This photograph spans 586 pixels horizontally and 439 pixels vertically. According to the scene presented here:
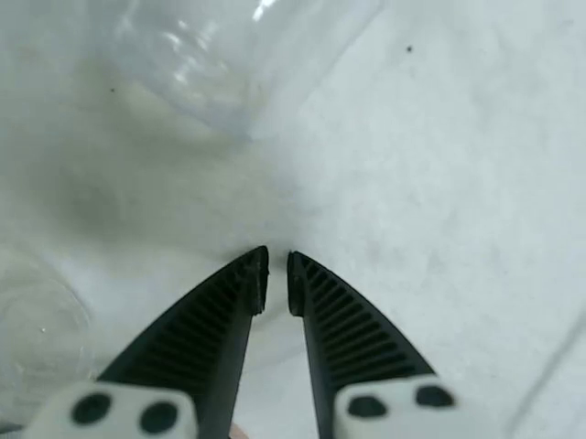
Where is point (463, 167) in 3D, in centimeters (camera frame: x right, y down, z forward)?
(5.0, -1.6, 12.9)

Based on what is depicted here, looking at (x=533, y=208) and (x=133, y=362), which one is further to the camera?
(x=533, y=208)

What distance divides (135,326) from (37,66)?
9.2cm

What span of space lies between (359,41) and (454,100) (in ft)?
0.107

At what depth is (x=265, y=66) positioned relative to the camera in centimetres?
11.4

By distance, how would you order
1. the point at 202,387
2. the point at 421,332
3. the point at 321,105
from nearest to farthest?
the point at 202,387, the point at 321,105, the point at 421,332

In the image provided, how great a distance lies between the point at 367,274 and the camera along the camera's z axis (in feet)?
0.480

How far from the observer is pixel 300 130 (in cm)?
12.5

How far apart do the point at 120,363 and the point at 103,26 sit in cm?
8.6

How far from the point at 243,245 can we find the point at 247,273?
0.075ft

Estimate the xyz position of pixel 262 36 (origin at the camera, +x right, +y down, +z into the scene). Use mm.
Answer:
(-11, -49, 110)

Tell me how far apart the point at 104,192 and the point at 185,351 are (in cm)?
6.7

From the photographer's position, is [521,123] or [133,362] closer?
[133,362]

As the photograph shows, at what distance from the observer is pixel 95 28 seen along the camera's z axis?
112mm

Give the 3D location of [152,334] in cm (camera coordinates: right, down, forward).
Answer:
(-3.4, 2.6, 9.4)

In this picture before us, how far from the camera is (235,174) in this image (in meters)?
0.131

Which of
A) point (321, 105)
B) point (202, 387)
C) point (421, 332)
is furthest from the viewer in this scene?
point (421, 332)

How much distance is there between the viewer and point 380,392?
0.079m

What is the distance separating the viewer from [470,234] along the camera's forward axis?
139mm

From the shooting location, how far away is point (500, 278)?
0.479 feet

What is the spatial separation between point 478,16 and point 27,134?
133 mm

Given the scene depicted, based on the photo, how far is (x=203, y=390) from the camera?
82 millimetres

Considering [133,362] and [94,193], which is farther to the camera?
[94,193]
